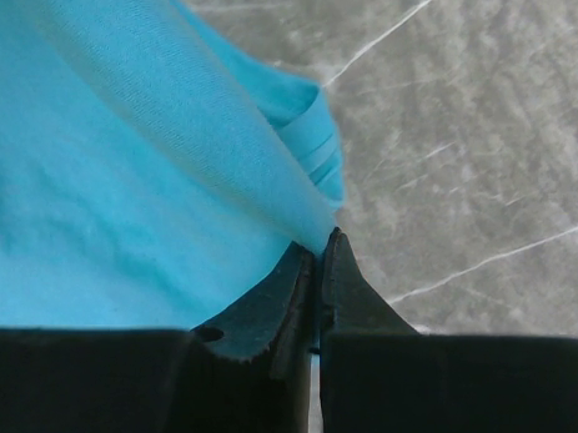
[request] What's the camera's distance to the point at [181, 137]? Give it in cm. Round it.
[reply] The depth is 14 centimeters.
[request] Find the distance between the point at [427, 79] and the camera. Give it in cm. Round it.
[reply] Around 23 centimeters.
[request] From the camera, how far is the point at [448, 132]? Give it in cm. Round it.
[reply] Estimated at 24 centimeters.
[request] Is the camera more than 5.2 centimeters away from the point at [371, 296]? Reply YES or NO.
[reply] YES
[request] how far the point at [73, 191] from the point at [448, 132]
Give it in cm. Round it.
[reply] Straight line: 17 centimeters.
